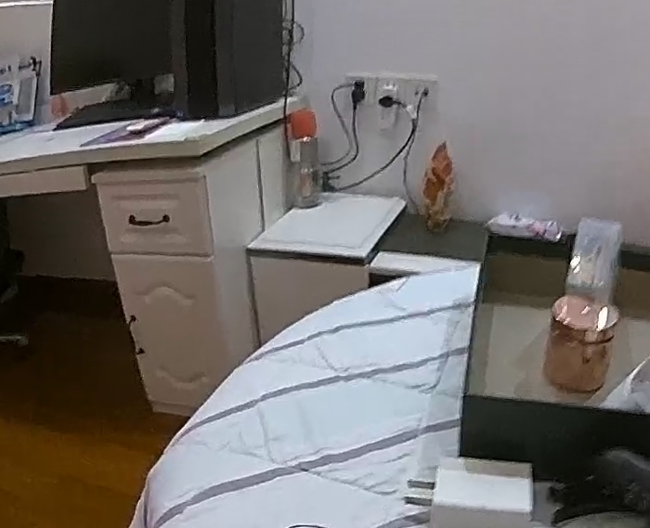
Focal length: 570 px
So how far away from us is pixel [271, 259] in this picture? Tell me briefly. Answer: From the viewpoint of this photo, pixel [271, 259] is 1367mm away.
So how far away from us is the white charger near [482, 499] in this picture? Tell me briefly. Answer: From the viewpoint of this photo, the white charger near [482, 499] is 252mm away.
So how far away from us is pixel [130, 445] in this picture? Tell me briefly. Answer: From the viewpoint of this photo, pixel [130, 445] is 1389mm away.
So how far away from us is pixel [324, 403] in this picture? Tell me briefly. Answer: From the viewpoint of this photo, pixel [324, 403] is 361mm away.
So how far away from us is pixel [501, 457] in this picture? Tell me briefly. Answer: From the viewpoint of this photo, pixel [501, 457] is 285mm away.
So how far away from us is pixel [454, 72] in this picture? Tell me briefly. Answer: From the viewpoint of this photo, pixel [454, 72] is 1427mm away.
